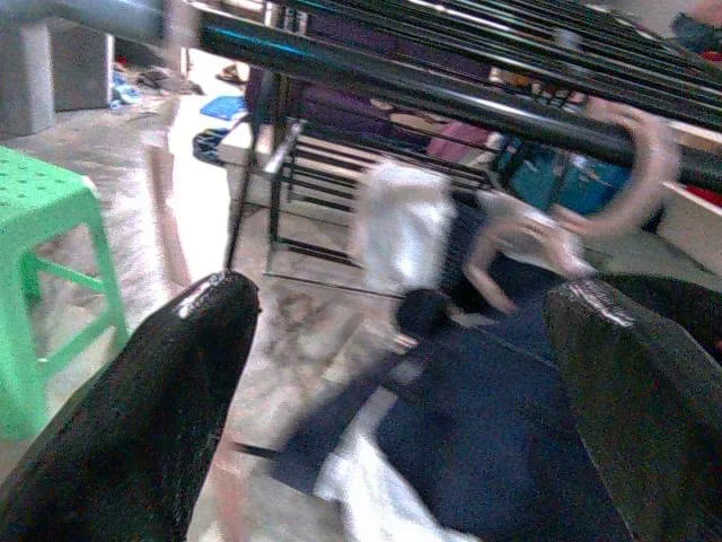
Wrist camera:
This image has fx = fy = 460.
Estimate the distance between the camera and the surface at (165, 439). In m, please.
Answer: 0.065
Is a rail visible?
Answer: Yes.
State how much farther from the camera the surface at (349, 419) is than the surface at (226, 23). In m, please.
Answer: 0.102
